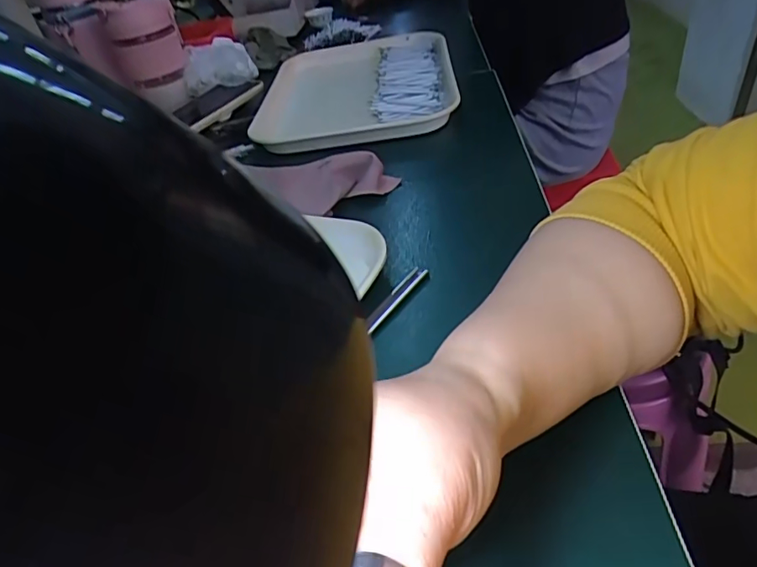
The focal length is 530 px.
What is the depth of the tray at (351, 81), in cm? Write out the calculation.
Edge pixels: (247, 129), (460, 93)
Real size ≈ 26.7 cm
Apparent size = √((460 − 247)² + (129 − 93)²) = 216 px
Distance from the camera = focal length × real size ÷ apparent size = 530 × 26.7 ÷ 216 = 65.5 cm
